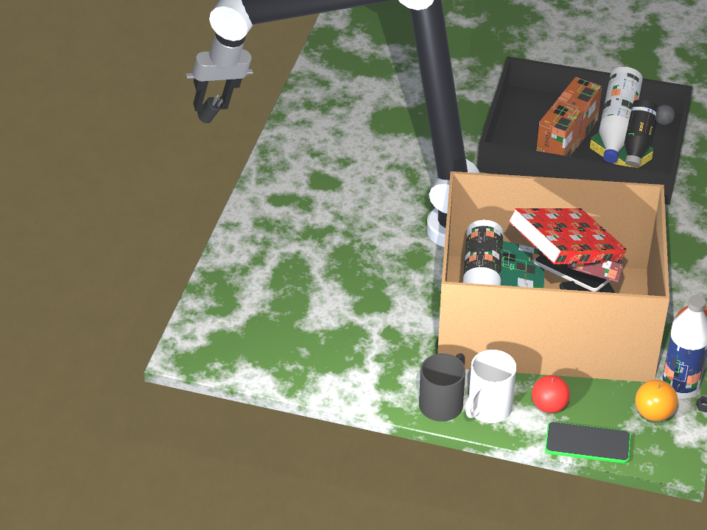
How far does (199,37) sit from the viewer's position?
4984mm

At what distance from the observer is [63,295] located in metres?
4.26

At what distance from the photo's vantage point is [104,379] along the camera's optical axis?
4.07 metres

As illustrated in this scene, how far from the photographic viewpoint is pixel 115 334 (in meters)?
4.17

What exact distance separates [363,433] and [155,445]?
0.47 m

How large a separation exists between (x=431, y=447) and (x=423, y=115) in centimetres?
74.1

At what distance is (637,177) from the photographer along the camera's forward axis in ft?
11.70

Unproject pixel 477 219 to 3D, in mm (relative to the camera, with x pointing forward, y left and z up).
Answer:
(3407, -239, 87)

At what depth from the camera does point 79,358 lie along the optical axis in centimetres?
411.2

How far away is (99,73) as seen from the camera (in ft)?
15.96

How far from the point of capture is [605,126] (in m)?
3.63

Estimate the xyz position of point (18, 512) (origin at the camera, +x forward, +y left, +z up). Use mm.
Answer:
(3795, 719, -532)

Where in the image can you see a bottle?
[687,349]

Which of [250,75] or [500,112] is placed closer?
[500,112]

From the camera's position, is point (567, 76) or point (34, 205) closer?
point (567, 76)

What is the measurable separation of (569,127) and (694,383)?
0.67 m

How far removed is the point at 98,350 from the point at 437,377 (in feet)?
3.88
